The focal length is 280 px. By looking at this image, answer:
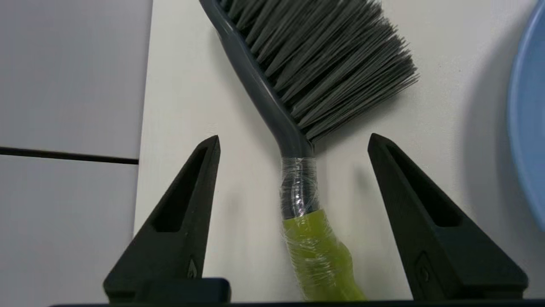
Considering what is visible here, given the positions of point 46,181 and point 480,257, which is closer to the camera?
point 480,257

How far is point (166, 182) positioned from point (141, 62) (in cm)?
12.0

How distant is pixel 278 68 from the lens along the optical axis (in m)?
0.14

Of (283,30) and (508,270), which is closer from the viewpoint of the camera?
(508,270)

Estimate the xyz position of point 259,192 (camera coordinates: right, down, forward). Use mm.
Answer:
(-12, 25, 193)

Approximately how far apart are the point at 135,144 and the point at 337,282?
0.703ft

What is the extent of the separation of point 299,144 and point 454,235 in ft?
0.25

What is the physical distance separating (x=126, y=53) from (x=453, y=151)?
0.27 metres

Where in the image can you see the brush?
(323, 63)

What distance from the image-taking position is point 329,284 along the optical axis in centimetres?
13.3

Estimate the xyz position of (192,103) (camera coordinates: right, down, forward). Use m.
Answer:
(-0.071, -0.045, 0.232)

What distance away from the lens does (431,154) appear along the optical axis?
0.15 metres

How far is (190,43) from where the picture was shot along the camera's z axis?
0.24m

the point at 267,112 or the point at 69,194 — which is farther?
the point at 69,194

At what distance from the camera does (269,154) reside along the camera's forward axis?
19.2 centimetres

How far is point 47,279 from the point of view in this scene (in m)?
0.20

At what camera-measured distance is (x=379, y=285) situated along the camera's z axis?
0.499ft

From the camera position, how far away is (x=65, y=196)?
8.20 inches
